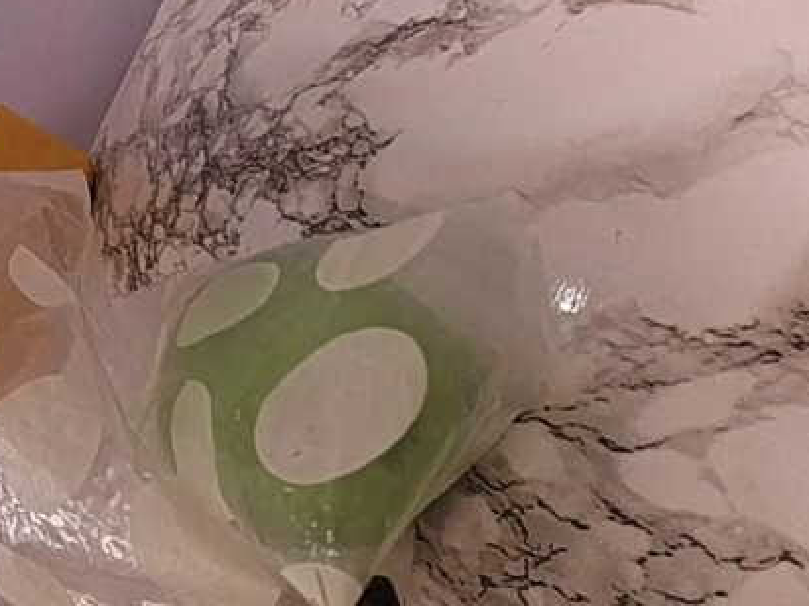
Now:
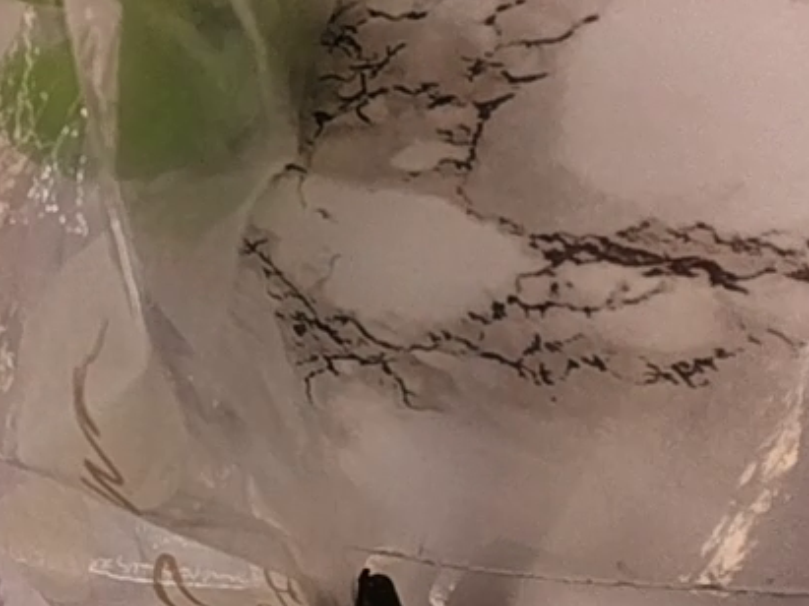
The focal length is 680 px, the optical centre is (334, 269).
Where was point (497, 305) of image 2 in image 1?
out of view
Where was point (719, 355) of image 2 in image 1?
out of view
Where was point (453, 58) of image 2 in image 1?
[605, 582]
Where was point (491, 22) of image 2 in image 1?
[641, 562]
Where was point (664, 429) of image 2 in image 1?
out of view
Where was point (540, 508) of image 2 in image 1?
out of view
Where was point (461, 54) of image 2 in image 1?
[612, 582]
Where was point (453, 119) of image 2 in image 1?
out of view
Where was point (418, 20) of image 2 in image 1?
[580, 531]
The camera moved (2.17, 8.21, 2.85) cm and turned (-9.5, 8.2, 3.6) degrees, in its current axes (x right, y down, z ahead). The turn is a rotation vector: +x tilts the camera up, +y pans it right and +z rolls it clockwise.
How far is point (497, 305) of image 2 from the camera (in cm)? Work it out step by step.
Match in image 1: out of view, so can't triangulate
Estimated depth ~ 10.5 cm
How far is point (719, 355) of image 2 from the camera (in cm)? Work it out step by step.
Match in image 1: out of view, so can't triangulate
Estimated depth ~ 8.0 cm
